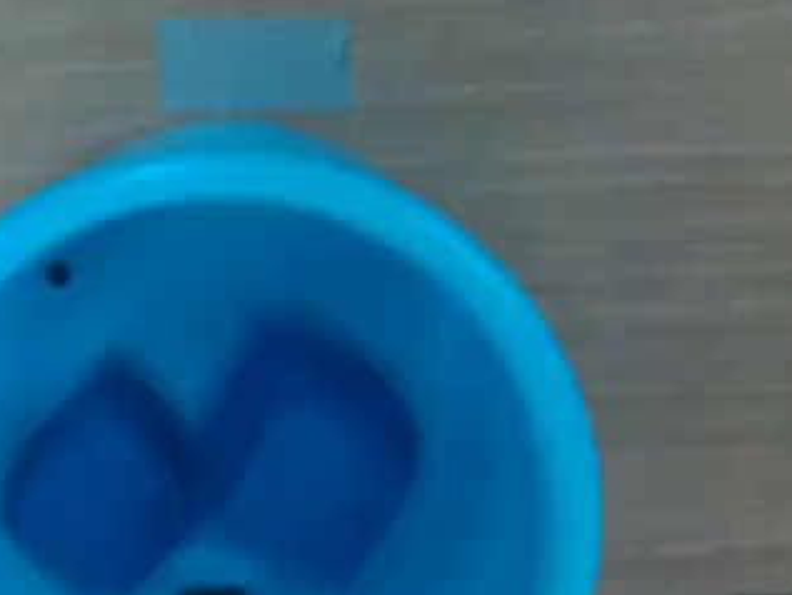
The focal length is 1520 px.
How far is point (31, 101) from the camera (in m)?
0.27
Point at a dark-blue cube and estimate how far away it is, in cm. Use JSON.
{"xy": [98, 503], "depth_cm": 25.0}
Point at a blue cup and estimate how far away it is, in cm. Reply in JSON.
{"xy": [203, 228], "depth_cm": 26.7}
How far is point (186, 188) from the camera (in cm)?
19.5
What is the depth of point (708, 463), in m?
0.28
